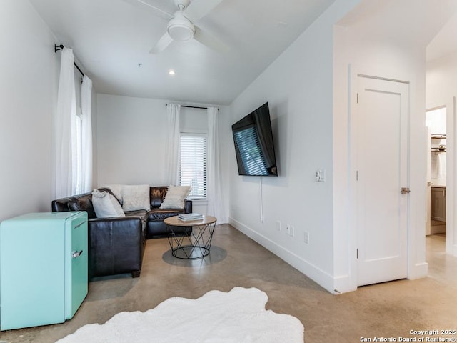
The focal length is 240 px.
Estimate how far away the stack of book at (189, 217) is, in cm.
335.0
